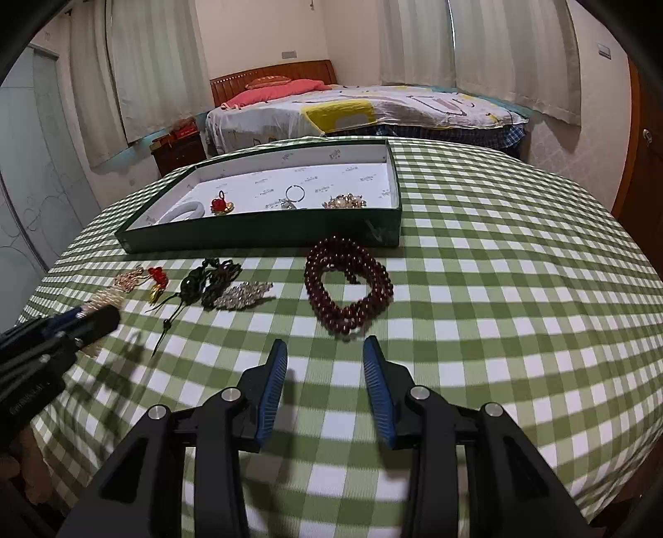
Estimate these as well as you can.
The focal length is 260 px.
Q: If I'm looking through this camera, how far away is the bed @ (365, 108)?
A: roughly 0.568 m
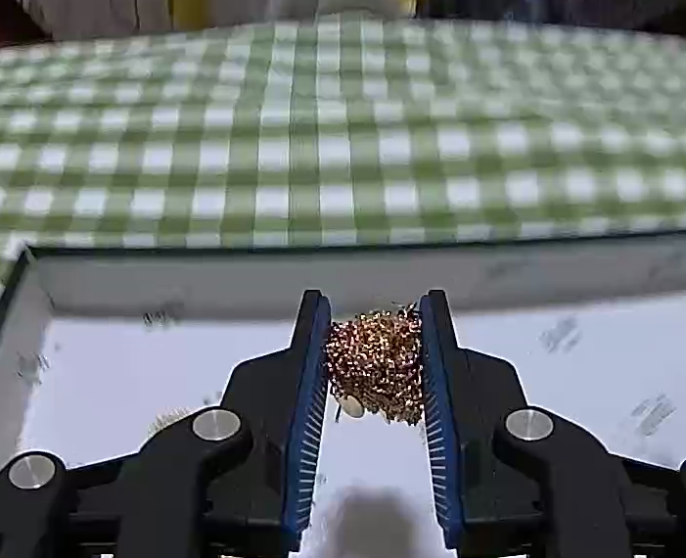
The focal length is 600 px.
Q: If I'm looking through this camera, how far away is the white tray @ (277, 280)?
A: roughly 0.207 m
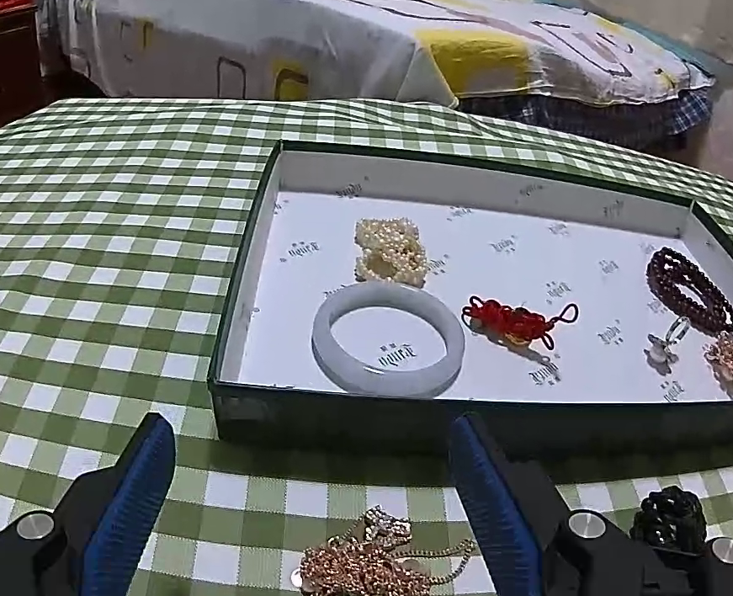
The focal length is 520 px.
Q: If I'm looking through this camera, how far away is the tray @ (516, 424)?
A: roughly 0.178 m
